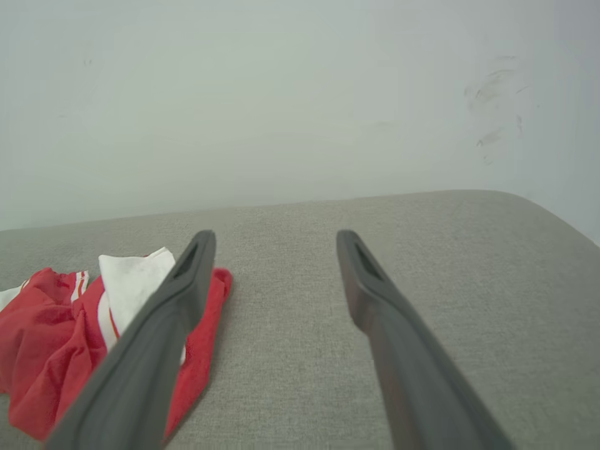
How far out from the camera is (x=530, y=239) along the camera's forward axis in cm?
38.2

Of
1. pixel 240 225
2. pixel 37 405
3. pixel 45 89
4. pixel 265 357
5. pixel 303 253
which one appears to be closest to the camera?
pixel 37 405

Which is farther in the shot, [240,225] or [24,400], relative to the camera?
[240,225]

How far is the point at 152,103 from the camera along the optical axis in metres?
0.578

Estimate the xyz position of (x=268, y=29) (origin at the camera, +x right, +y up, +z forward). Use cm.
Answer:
(-5.5, 34.2, 52.0)

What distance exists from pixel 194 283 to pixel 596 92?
0.806 meters

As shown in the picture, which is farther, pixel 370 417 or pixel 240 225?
pixel 240 225

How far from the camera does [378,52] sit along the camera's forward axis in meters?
0.543

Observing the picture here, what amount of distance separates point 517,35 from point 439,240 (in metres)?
0.428

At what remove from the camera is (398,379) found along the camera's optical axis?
67 millimetres

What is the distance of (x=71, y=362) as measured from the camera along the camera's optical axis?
0.193 metres

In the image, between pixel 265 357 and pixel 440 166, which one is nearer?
pixel 265 357

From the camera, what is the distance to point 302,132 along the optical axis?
0.614 meters

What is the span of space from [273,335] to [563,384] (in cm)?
22.3

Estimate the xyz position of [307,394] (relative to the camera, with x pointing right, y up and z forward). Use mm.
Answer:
(5, -128, 230)

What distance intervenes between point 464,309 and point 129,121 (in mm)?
656

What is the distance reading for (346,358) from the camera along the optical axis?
25.2cm

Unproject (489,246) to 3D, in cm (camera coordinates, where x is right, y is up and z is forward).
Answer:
(21.8, -2.5, 36.8)

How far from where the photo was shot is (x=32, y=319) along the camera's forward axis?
21.8 centimetres

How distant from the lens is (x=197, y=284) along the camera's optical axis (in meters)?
0.084

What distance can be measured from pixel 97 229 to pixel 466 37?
0.707 m

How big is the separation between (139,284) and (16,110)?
2.124ft

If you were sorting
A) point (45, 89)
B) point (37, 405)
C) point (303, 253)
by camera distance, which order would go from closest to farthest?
point (37, 405) → point (303, 253) → point (45, 89)
